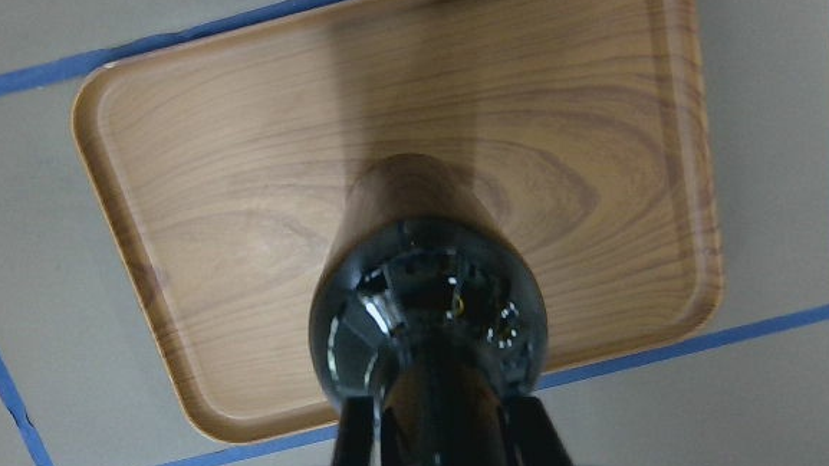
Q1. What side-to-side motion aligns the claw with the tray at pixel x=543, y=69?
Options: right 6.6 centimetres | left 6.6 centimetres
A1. right 6.6 centimetres

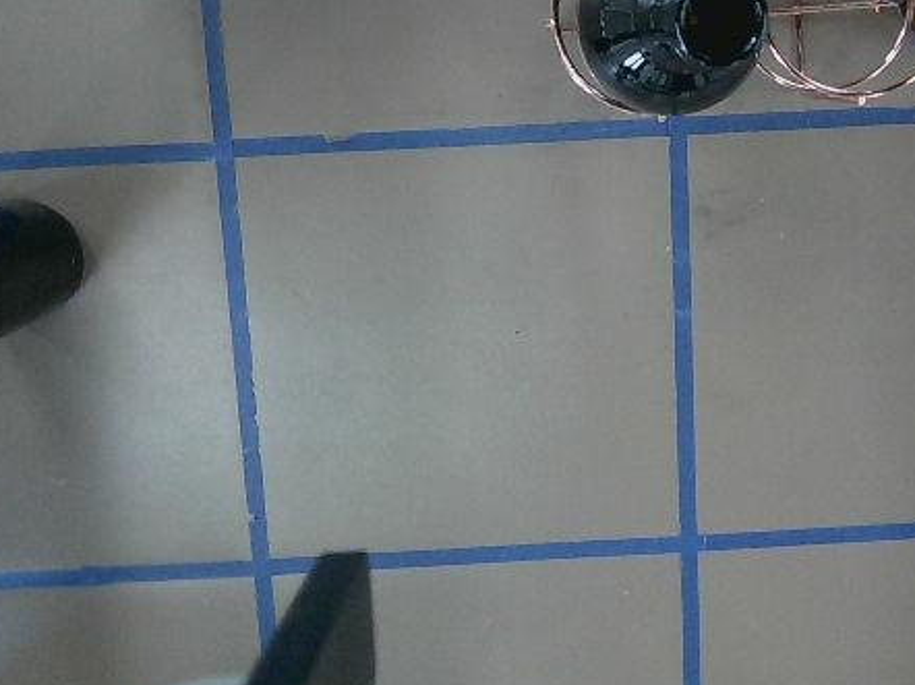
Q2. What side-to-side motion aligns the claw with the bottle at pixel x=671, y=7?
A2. right 1.1 centimetres

